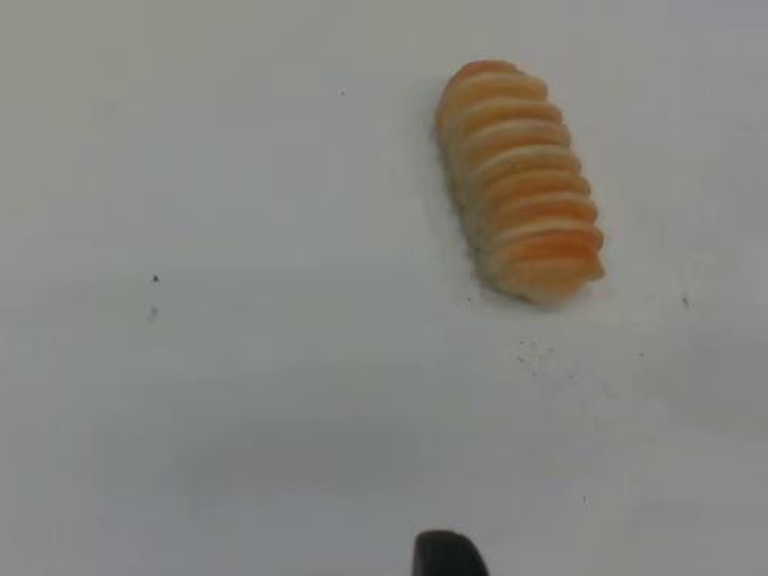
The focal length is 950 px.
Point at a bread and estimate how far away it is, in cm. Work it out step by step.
Position in the image: (522, 194)
Edge pixels: (454, 204), (578, 159)
Span in pixels = √((578 - 454)² + (204 - 159)²) = 132 px
Actual span ≈ 6.6 cm
Depth = focal length × actual span / span in pixels = 950 × 6.6 / 132 = 47.5 cm
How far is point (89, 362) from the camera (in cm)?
48.2
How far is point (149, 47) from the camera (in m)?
0.579
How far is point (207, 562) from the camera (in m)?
0.431
